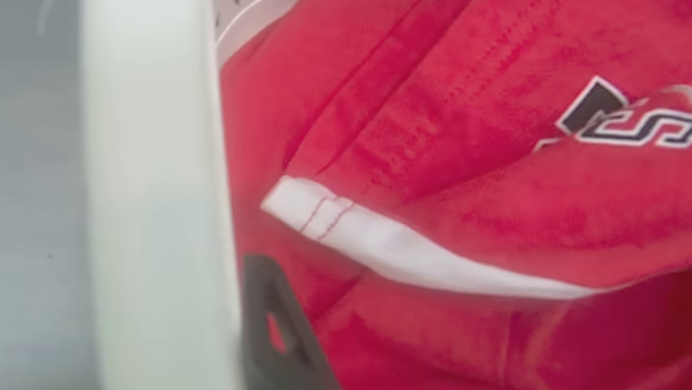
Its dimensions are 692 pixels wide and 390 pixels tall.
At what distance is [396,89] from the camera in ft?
0.62

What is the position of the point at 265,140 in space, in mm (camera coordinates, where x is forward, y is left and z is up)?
(186, 24, 16)

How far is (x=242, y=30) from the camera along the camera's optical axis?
0.678 feet

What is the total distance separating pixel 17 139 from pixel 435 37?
14.3 centimetres

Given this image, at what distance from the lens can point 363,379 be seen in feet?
0.59

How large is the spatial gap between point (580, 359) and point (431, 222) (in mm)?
52

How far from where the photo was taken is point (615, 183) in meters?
0.17

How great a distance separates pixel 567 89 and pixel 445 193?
0.140 feet

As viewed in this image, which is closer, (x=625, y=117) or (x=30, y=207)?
(x=625, y=117)

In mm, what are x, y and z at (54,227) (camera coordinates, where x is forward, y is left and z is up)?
(209, 102, -11)

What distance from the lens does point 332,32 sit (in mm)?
199

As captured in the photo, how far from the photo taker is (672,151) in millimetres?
167

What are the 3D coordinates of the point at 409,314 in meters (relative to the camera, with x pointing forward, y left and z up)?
(0.178, -0.017, -0.033)

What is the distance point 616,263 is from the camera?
165 millimetres

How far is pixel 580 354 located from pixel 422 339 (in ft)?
0.13

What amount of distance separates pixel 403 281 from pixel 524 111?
57 mm

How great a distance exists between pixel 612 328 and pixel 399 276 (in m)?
0.06

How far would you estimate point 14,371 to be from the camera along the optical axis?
0.20 m

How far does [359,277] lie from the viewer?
180 mm
